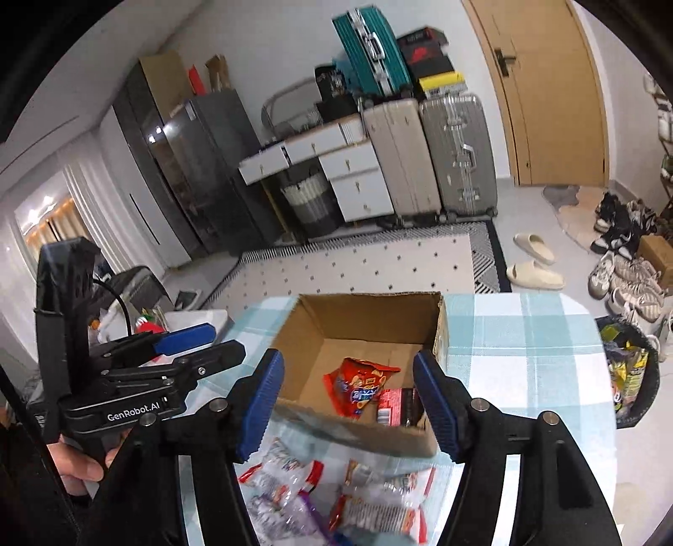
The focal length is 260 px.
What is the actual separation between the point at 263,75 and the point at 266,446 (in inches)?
90.81

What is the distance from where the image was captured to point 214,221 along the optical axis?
2032mm

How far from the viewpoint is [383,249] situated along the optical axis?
4.731ft

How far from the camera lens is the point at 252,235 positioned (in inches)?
78.33

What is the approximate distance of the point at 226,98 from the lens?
148.1cm

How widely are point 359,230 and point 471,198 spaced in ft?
2.523

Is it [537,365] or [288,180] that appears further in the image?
[288,180]

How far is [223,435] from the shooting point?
0.064 m

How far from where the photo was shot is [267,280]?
5.396 feet

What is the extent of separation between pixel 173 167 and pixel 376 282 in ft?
6.911

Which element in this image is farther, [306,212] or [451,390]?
[306,212]

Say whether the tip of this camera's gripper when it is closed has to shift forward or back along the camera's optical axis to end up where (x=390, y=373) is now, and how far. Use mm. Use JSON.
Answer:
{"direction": "forward", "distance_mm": 186}

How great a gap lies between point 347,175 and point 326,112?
432 mm

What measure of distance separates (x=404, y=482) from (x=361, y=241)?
4.885 ft

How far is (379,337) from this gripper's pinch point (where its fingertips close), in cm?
23.6

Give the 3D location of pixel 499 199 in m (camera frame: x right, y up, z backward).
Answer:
(1.042, 0.628, -1.475)

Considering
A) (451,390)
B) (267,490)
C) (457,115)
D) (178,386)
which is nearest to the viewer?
(451,390)

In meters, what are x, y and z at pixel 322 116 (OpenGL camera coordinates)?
(-0.158, 1.077, -1.325)

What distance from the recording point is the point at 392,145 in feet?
4.121

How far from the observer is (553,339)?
0.850 ft

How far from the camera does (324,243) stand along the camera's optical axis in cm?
175.3

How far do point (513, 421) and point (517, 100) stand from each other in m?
2.047

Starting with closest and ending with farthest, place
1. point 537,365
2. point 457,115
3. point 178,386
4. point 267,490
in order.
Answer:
point 178,386 → point 267,490 → point 537,365 → point 457,115

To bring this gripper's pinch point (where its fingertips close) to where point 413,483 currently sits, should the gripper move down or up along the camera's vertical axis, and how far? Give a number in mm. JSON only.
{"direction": "down", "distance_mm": 139}

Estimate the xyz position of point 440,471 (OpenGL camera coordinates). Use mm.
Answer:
(95, -186, -205)

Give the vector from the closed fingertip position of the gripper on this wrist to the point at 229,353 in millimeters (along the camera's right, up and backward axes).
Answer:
(-84, -7, -35)

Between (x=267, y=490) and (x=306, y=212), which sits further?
(x=306, y=212)
